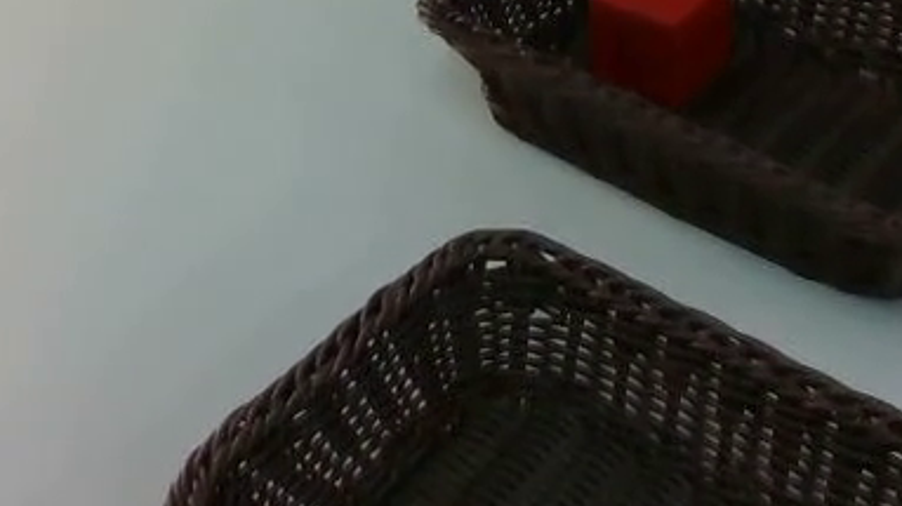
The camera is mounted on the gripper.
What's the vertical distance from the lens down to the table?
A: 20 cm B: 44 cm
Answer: B
